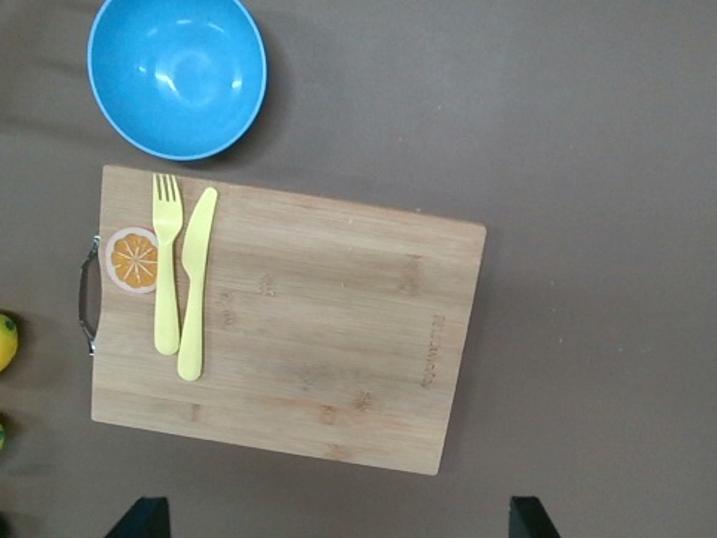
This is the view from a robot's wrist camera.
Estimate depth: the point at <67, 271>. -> 21 inches or so.
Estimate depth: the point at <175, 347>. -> 20 inches or so.
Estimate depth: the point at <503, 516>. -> 22 inches or so.
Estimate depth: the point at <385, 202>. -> 20 inches or so.
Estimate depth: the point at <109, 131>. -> 20 inches or so.
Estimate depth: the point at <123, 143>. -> 20 inches or so.
